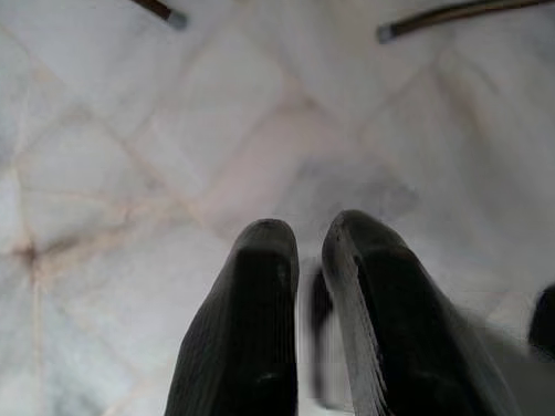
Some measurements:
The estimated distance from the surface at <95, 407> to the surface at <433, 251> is 55.2 cm.
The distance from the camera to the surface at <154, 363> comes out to 66.6 cm.
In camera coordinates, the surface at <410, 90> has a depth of 68.4 cm.
